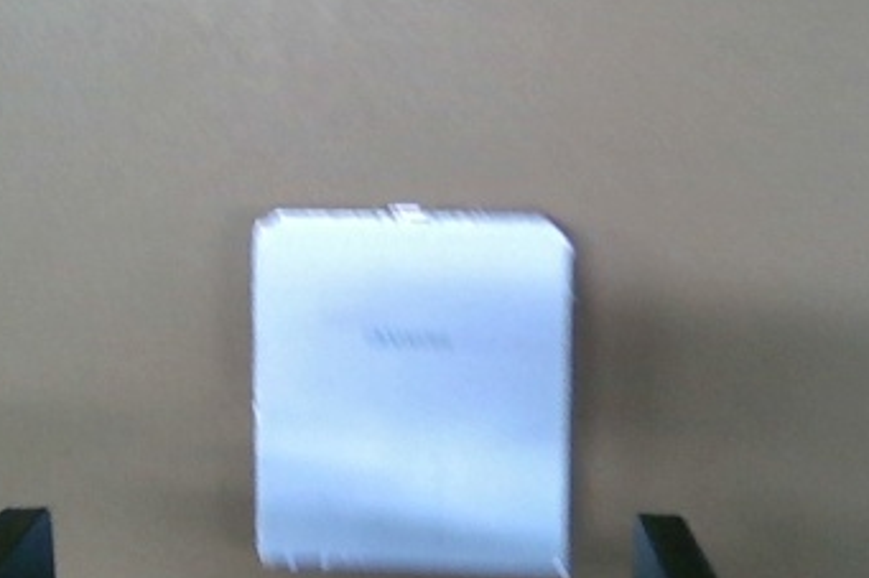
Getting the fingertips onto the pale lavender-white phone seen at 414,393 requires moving 0 inches right, 0 inches up and 3 inches forward.
